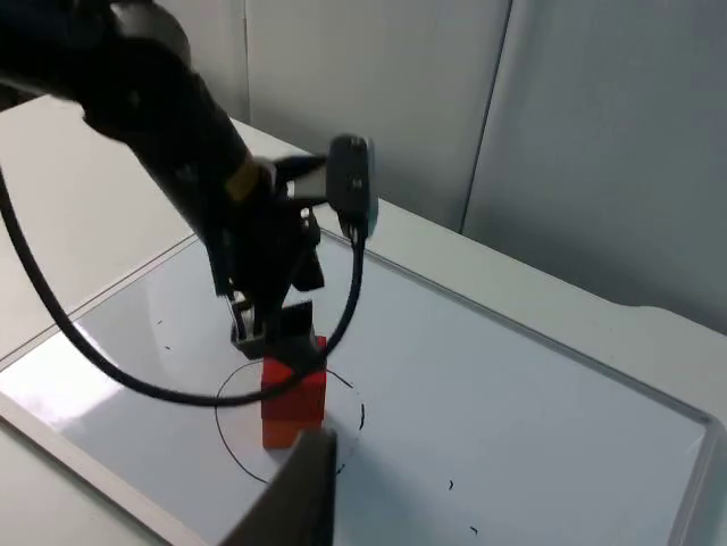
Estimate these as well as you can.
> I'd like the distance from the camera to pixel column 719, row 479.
It's about 61.6 centimeters away.
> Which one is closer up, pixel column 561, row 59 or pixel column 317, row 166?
That's pixel column 317, row 166.
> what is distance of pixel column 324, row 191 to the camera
42.2 centimeters.
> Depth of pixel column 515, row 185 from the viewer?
I'd say 85.2 centimeters.
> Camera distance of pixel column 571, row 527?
56.4 centimeters or so.
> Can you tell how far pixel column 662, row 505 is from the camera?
Depth: 58.8 centimeters.
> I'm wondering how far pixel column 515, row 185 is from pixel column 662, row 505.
~41.3 centimeters
